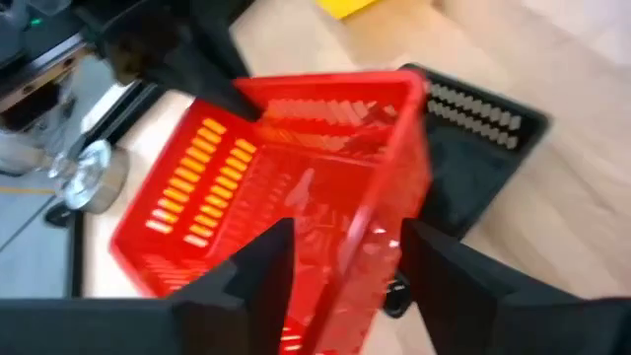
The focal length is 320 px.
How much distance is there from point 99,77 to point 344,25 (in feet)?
12.135

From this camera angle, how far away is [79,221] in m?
0.567

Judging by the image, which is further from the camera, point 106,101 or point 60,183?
point 106,101

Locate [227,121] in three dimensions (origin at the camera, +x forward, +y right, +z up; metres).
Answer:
(0.208, -0.059, 0.038)

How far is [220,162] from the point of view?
21.4 centimetres

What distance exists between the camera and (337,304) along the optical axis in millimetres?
99

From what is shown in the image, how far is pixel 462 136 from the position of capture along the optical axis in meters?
0.260

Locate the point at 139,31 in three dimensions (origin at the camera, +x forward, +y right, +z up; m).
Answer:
(0.148, -0.083, 0.070)

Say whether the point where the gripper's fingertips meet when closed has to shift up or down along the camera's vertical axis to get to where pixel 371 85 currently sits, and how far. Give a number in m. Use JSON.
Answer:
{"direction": "up", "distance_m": 0.054}

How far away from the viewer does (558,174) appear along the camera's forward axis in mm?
220

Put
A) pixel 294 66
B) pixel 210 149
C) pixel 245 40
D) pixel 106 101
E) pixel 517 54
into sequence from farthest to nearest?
1. pixel 106 101
2. pixel 245 40
3. pixel 294 66
4. pixel 517 54
5. pixel 210 149

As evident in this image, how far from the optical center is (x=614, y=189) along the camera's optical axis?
20.1 centimetres

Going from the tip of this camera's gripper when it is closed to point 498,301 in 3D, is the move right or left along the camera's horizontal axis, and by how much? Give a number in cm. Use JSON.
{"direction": "right", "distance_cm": 2.2}

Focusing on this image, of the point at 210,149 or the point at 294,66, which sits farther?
the point at 294,66

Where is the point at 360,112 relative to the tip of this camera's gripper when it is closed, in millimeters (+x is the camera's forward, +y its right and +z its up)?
(25, 8, 48)

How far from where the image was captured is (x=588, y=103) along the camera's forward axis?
223mm

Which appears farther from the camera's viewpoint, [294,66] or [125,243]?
[294,66]

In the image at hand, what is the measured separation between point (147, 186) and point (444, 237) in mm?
179

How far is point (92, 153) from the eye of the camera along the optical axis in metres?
0.550

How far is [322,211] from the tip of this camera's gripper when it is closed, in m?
0.072

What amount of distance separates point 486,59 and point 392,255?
22.9cm

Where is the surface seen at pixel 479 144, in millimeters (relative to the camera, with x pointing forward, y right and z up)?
(251, 128, 29)

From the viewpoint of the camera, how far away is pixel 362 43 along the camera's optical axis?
0.353 m

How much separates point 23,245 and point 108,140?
130.01 inches

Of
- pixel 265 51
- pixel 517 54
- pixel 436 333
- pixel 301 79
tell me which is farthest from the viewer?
pixel 265 51

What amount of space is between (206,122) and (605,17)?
0.298m

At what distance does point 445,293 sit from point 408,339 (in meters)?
0.191
